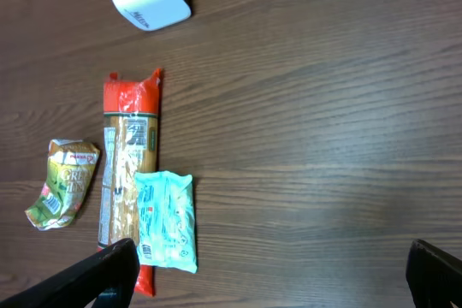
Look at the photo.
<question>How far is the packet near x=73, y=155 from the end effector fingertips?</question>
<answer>41.3 centimeters.</answer>
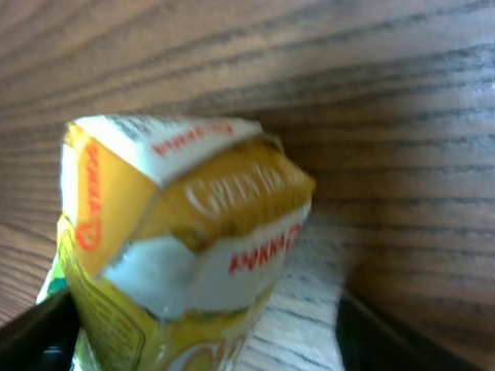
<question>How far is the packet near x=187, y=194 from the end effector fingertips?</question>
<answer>4.8 centimeters.</answer>
